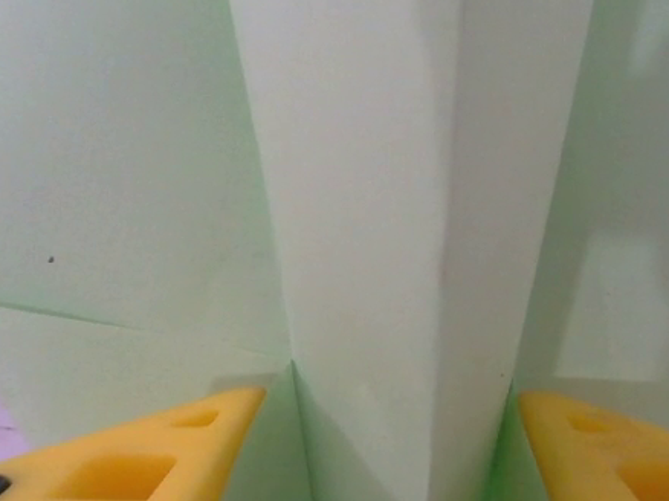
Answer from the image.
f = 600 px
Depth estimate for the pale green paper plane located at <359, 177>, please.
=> Around 7.8 cm
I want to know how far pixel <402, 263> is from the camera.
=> Around 7.7 cm
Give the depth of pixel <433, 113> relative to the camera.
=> Around 7.3 cm
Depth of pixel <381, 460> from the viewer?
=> Around 8.6 cm
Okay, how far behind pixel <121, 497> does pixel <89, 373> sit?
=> Around 2.1 cm
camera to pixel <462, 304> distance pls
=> Around 7.8 cm
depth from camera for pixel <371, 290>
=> Around 8.0 cm
